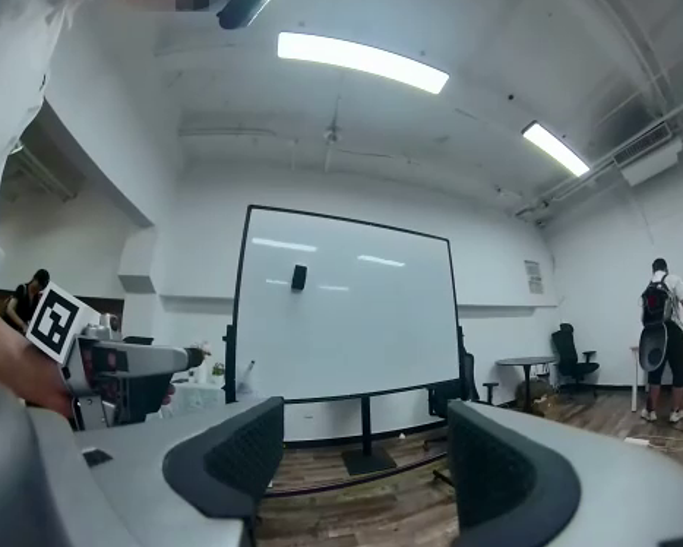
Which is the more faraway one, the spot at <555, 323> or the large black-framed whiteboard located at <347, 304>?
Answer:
spot at <555, 323>
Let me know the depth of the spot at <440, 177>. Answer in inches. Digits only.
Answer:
107.3
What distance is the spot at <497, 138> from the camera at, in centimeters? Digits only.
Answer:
217.8
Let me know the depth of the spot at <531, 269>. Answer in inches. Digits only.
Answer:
116.0
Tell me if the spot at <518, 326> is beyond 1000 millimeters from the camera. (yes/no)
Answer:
yes
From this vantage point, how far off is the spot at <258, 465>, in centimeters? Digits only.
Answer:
6.4
